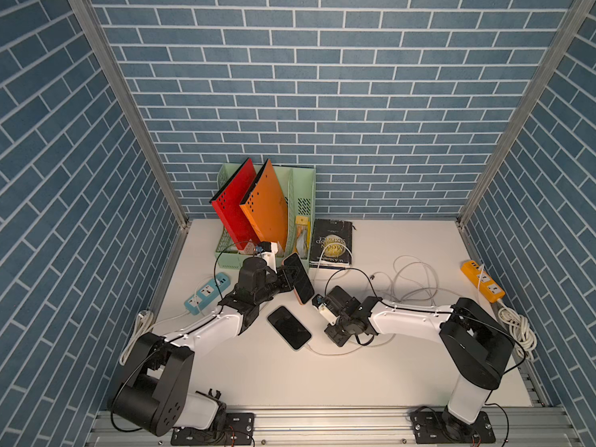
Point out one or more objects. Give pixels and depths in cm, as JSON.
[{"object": "phone with blue case", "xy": [295, 334], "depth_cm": 91.1}, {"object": "aluminium base rail", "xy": [327, 445], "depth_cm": 73.9}, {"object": "black book", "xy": [331, 249], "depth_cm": 110.2}, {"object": "red folder", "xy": [226, 203], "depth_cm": 88.7}, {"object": "green plastic file organizer", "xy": [227, 252], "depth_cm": 111.7}, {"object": "orange folder", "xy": [264, 203], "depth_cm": 89.5}]
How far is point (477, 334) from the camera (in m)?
0.521
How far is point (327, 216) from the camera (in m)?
1.259
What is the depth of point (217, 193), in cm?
87.7
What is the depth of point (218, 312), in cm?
60.2
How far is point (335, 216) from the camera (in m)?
1.272
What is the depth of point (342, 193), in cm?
116.8
